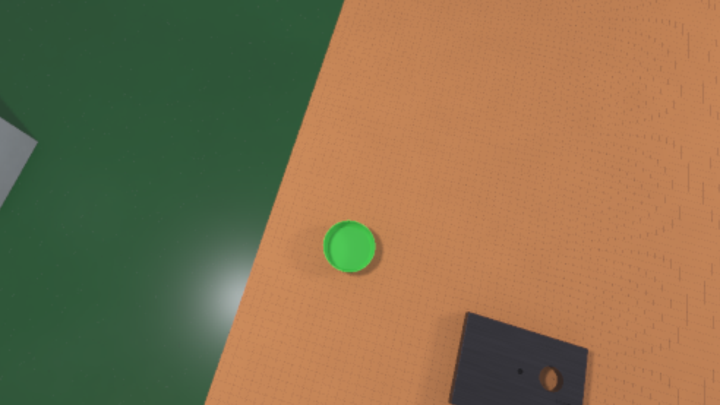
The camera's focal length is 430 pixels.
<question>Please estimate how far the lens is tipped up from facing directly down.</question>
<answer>17°</answer>
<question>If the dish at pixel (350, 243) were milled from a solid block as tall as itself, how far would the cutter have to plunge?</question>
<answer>0.6 inches</answer>
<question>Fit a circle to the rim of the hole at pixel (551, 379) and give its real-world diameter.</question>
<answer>1.2 inches</answer>
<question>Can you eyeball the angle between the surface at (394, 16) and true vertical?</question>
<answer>90°</answer>
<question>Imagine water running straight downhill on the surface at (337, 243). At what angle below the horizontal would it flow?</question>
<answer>2°</answer>
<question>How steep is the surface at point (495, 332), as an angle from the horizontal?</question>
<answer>0°</answer>
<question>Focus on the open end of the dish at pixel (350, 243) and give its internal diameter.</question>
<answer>2.9 inches</answer>
